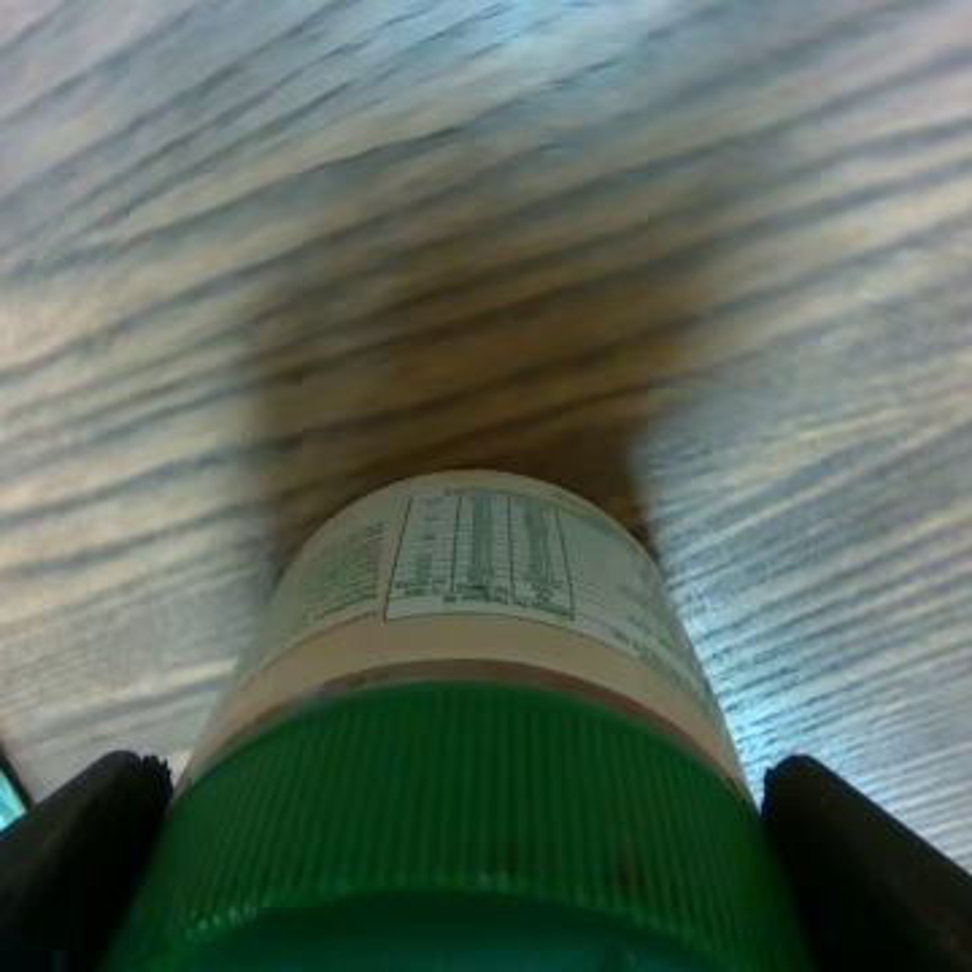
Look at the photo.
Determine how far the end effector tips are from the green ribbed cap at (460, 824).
About 3.2 cm from the green ribbed cap at (460, 824).
